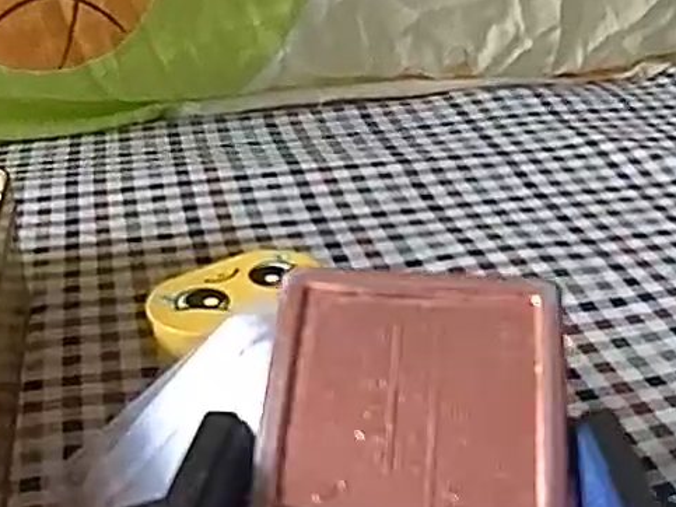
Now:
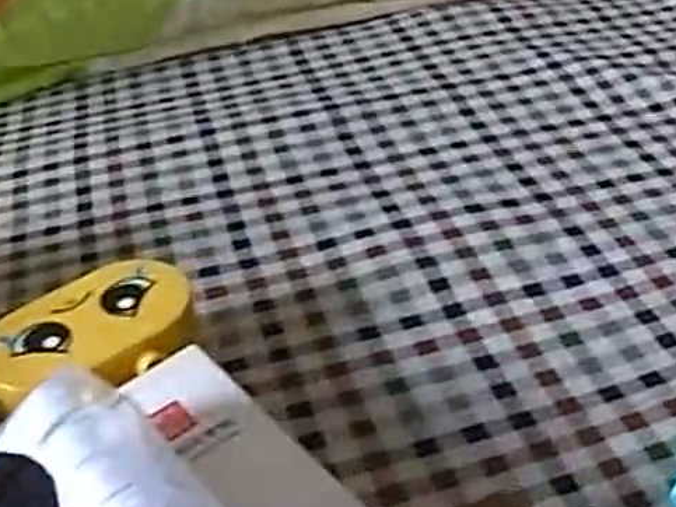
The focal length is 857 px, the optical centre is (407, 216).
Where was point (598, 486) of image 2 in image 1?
[650, 442]
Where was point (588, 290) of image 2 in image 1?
[632, 310]
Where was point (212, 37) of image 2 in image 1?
[291, 95]
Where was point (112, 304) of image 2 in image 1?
[260, 279]
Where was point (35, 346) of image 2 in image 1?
[197, 304]
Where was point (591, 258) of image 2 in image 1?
[632, 287]
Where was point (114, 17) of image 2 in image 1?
[213, 66]
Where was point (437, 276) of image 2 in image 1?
hidden
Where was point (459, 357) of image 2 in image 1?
hidden
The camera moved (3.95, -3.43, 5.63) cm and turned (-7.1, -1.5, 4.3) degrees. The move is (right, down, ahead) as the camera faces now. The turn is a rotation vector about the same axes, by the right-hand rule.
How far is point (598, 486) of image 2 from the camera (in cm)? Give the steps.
In image 1: (650, 442)
Lens distortion: too large to triangulate
Depth ≈ 20.3 cm
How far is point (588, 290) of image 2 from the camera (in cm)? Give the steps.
In image 1: (632, 310)
Lens distortion: too large to triangulate
Depth ≈ 26.8 cm
